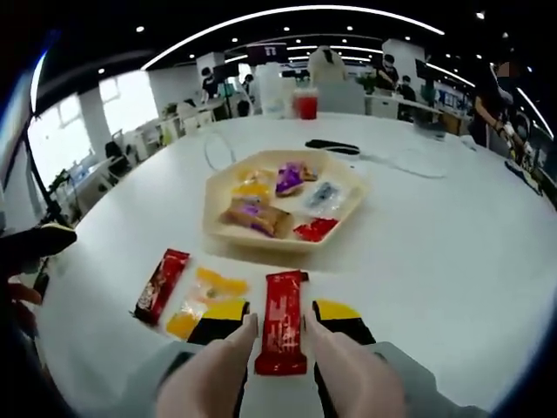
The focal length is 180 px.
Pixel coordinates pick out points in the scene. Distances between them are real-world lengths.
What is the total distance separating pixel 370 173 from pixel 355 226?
139 millimetres

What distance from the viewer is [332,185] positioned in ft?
0.77

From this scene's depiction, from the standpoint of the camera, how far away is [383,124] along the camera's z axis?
21.96 inches

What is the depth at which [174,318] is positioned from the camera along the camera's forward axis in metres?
0.12

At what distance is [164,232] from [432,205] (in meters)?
0.40

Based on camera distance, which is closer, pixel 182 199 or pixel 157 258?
pixel 157 258

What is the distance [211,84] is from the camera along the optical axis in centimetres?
303.5

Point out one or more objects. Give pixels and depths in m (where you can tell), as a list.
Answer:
- beige hexagonal tray [280,211]: 0.201 m
- dark red bar [163,285]: 0.147 m
- white worktop [452,252]
- long flat snack bar [282,321]: 0.118 m
- yellow candy packet [202,298]: 0.130 m

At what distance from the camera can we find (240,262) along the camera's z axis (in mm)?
178

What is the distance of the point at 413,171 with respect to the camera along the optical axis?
28.2 centimetres

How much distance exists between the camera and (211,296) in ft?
0.43

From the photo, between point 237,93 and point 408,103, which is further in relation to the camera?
point 237,93

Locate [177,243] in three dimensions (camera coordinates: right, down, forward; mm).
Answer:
(-133, 35, 207)

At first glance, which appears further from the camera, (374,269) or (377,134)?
(377,134)

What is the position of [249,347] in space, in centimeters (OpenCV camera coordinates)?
(-1.8, 7.1, 8.1)

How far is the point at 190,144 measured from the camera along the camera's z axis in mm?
580

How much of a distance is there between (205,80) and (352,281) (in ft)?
14.73

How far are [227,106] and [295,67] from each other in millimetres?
3732
